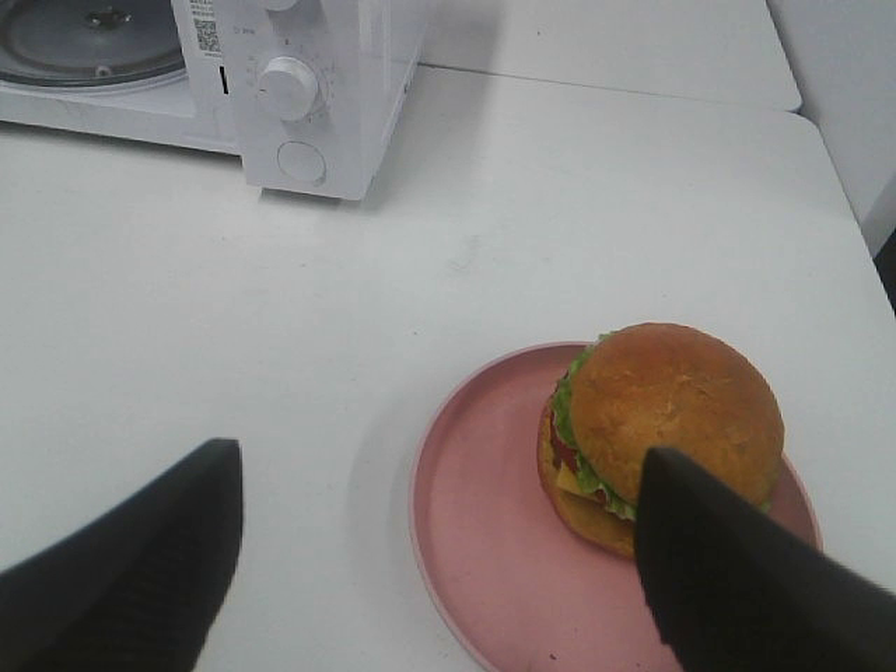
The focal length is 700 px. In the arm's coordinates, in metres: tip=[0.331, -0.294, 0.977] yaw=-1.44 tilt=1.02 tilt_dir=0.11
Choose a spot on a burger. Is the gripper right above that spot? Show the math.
Burger: at (658, 434)
Where the gripper would land: below the picture
Gap right in the picture ≈ 0.093 m
Gap up in the picture ≈ 0.086 m
Picture right, in the arm's axes = (cos(yaw), sin(yaw)) = (cos(-1.44), sin(-1.44)) = (0.130, -0.991)
Picture up, in the arm's axes = (-sin(yaw), cos(yaw)) = (0.991, 0.130)
Move = gap right × picture right + gap up × picture up = 0.093 × (0.130, -0.991) + 0.086 × (0.991, 0.130) = (0.097, -0.081) m
Goal = tip + move = (0.331, -0.294) + (0.097, -0.081) = (0.428, -0.375) m
Length of the move = √(0.097² + (-0.081)²) = 0.126 m
Lined up (within 0.02 m)? 0.126 ≥ 0.02, so no
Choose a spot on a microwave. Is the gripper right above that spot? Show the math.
Microwave: at (300, 84)
Where the gripper would land: below the picture
Gap right in the picture ≈ -0.084 m
Gap up in the picture ≈ 0.339 m
Picture right, in the arm's axes = (cos(yaw), sin(yaw)) = (cos(-1.44), sin(-1.44)) = (0.130, -0.991)
Picture up, in the arm's axes = (-sin(yaw), cos(yaw)) = (0.991, 0.130)
Move = gap right × picture right + gap up × picture up = -0.084 × (0.130, -0.991) + 0.339 × (0.991, 0.130) = (0.325, 0.127) m
Goal = tip + move = (0.331, -0.294) + (0.325, 0.127) = (0.656, -0.167) m
Length of the move = √(0.325² + 0.127²) = 0.349 m
Lined up (within 0.02 m)? 0.349 ≥ 0.02, so no
